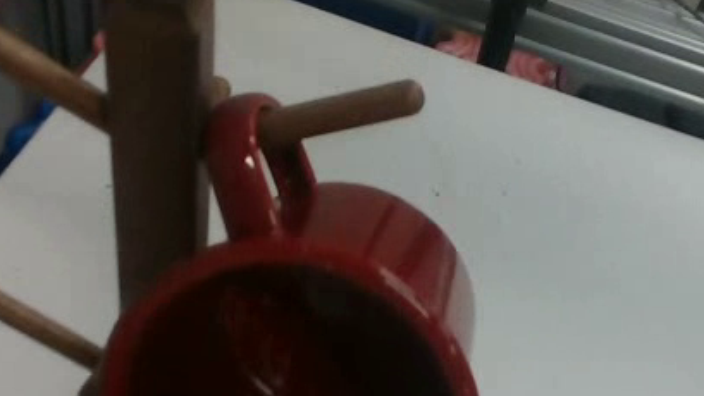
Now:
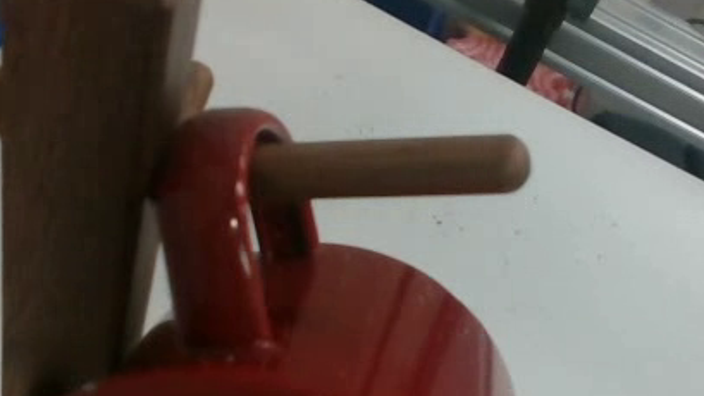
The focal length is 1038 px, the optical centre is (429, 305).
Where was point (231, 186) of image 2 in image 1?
[247, 139]
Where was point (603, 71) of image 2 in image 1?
[574, 48]
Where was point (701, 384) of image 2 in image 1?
[677, 297]
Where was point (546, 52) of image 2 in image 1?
[517, 38]
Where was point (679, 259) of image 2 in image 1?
[648, 196]
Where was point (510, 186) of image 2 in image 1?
[413, 110]
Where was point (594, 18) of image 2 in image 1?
[557, 2]
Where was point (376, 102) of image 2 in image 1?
hidden
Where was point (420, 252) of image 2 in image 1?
hidden
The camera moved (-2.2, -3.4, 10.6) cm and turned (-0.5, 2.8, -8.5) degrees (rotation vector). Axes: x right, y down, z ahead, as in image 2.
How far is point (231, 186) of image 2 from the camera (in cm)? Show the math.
Match in image 1: (247, 139)
Lens distortion: small
Corrected for the turn = (247, 139) rotated by (0.5, -2.8, 8.5) degrees = (222, 99)
Disparity in y = 99 − 186 = -87 px
Pixels from centre = 99 − 305 = -206 px
Depth = (focal length × move down − pixels from centre × move ahead) / disparity = (1038 × (-3.4) − (-206) × 10.6) / (-87) = (-3529.2 − (-2183.6)) / (-87) = -1345.6 / (-87) = 15.5 cm
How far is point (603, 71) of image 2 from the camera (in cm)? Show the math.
Match in image 1: (574, 48)
Lens distortion: small
Corrected for the turn = (574, 48) rotated by (0.5, -2.8, 8.5) degrees = (560, 61)
Disparity in x = 560 − 603 = -43 px
Pixels from centre = 560 − 429 = 131 px
Depth = (focal length × move right − pixels from centre × move ahead) / disparity = (1038 × (-2.2) − 131 × 10.6) / (-43) = (-2283.6 − 1388.6) / (-43) = -3672.2 / (-43) = 85.4 cm
